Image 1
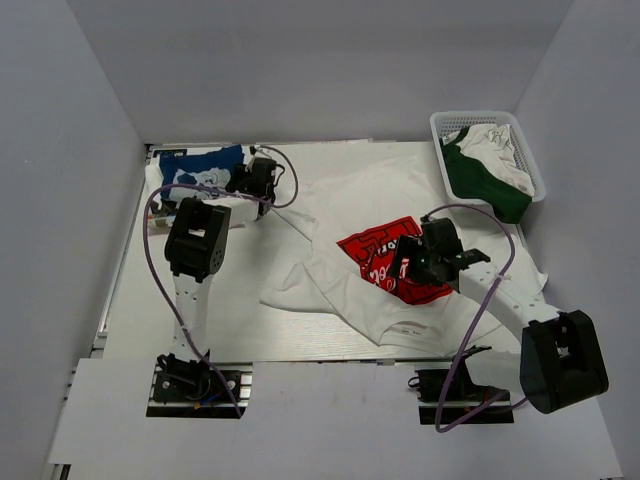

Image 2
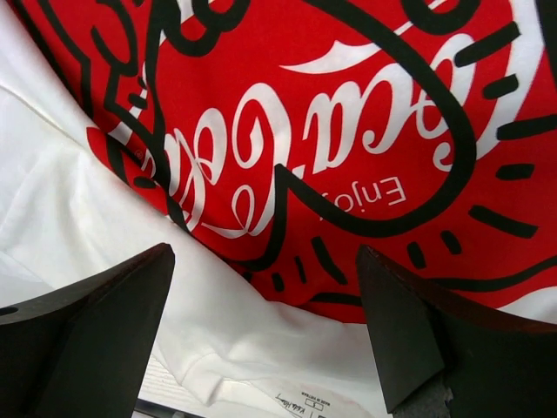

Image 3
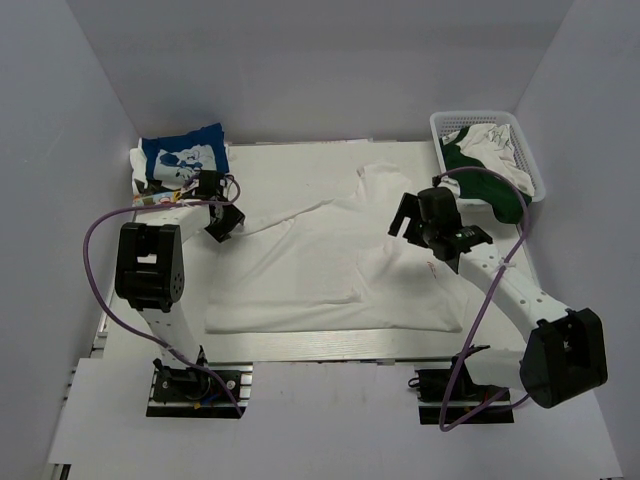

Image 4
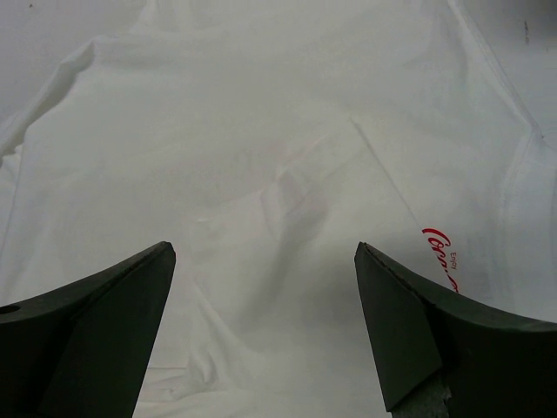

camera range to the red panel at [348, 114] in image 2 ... 15.0 centimetres
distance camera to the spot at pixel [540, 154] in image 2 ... 13.0 centimetres
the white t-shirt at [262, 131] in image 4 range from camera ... 27.7 centimetres
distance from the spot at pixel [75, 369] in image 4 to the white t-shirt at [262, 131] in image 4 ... 22.7 centimetres
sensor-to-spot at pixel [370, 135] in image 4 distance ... 25.3 centimetres
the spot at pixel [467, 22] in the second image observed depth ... 12.7 centimetres
